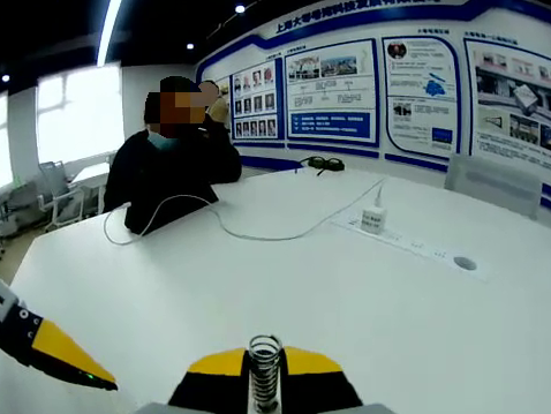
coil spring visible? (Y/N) Y
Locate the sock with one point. I can't tell, because I don't see any sock.
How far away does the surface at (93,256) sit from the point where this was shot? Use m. Maybe 0.31 meters.
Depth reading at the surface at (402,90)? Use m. 1.72 meters from the camera.
